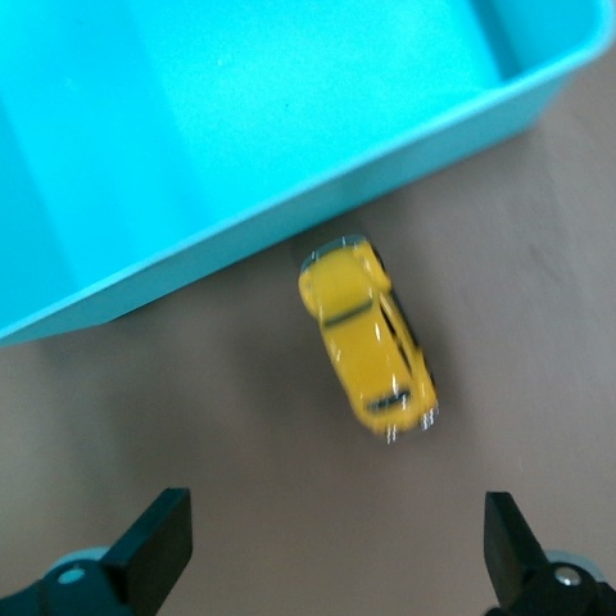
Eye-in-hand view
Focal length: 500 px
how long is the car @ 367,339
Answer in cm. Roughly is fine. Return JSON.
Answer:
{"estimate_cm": 11}
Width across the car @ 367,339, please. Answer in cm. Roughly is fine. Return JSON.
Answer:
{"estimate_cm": 5}
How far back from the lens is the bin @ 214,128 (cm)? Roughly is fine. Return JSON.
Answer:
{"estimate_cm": 30}
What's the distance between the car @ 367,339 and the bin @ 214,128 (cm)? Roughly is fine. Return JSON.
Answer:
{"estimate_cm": 16}
